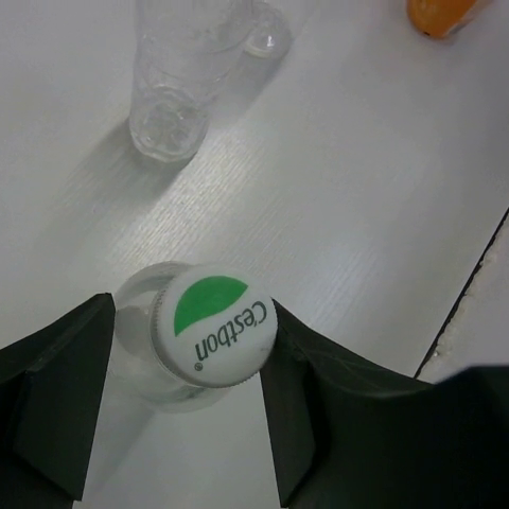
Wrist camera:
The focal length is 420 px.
nearer of the white cap near <212, 317> and the orange bottle near <439, 18>: The white cap.
the white cap near <212, 317> real width: 3 centimetres.
point-to-point distance the orange bottle near <439, 18>–the white cap near <212, 317>: 46 centimetres.
